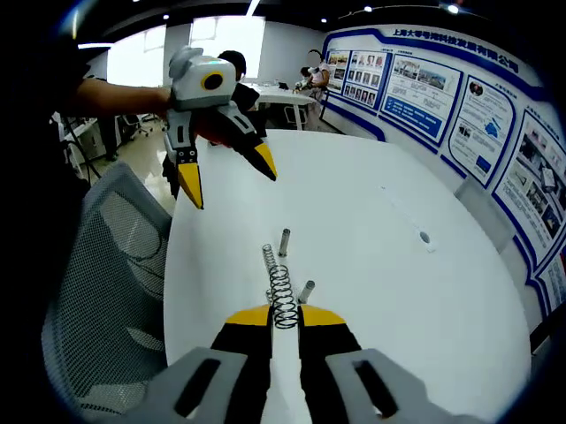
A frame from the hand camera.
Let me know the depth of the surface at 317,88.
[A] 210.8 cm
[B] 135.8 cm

A

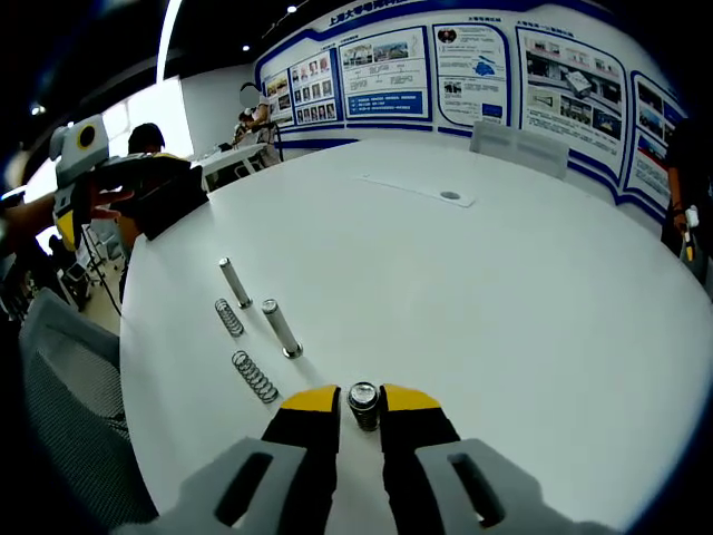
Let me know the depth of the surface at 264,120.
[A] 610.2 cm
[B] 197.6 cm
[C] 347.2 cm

B

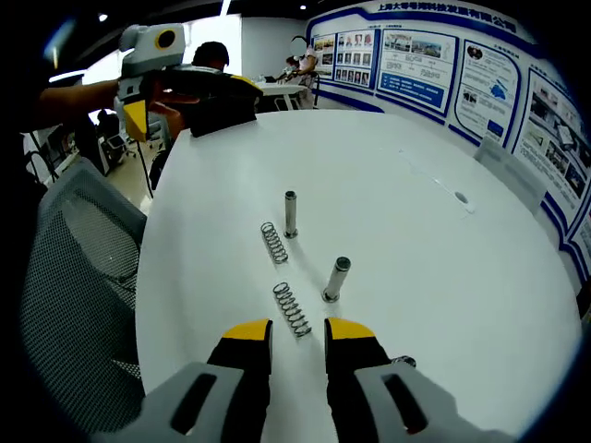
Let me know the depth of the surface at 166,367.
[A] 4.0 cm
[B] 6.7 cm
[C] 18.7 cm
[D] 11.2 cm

D

